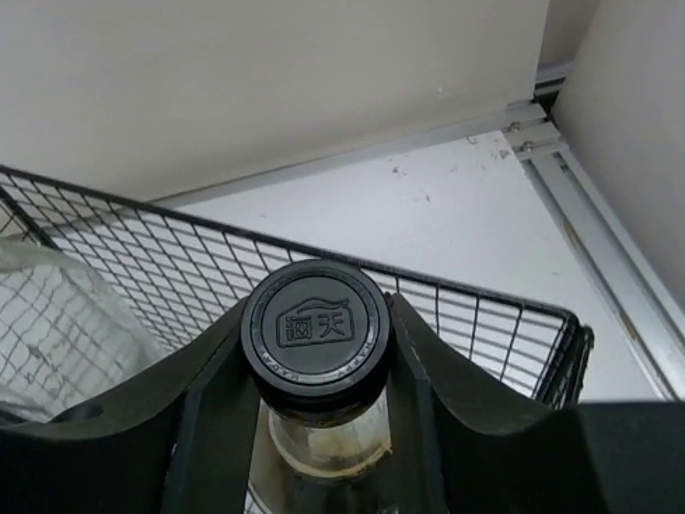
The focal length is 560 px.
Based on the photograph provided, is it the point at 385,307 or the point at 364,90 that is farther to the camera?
the point at 364,90

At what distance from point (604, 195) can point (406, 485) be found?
497mm

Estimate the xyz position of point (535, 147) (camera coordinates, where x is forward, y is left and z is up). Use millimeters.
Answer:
(540, -191, 108)

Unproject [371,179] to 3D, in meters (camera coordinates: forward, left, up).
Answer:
(0.517, -0.027, 0.072)

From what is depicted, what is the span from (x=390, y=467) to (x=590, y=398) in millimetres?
279

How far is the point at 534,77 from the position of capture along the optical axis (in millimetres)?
551

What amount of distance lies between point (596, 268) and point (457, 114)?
8.25 inches

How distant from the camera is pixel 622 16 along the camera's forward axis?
466 mm

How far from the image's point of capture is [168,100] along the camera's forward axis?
1.541ft

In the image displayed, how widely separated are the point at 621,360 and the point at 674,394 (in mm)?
41

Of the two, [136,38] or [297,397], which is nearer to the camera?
[297,397]

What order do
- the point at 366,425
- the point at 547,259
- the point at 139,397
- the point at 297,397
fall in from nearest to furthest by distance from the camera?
the point at 139,397, the point at 297,397, the point at 366,425, the point at 547,259

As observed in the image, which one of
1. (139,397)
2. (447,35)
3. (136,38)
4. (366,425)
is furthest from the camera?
(447,35)

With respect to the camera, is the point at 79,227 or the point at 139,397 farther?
the point at 79,227

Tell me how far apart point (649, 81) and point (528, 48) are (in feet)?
0.388

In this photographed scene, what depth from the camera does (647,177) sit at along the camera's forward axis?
0.465 m

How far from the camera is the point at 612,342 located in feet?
1.360

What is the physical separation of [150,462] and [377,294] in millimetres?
71

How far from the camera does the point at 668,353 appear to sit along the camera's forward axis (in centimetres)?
41.2

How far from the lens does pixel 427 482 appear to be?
7.2 centimetres

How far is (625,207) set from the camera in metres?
0.498

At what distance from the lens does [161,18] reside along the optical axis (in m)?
0.414

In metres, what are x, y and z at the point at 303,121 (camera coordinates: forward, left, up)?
(0.524, 0.037, 0.130)
